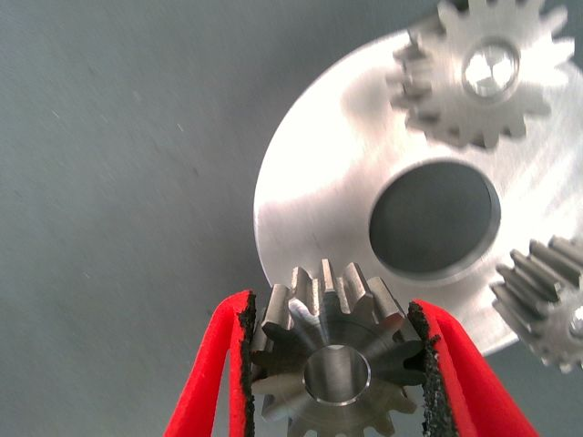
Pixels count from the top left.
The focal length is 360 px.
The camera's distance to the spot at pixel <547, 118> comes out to 4.6 inches.
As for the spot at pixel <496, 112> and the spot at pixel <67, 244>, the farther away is the spot at pixel <67, 244>.
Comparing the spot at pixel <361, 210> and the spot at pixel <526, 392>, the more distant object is the spot at pixel <526, 392>.
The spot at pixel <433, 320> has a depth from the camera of 3.2 inches.
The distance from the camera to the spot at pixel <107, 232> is 5.4 inches.
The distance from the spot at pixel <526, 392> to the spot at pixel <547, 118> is 5.1 inches.
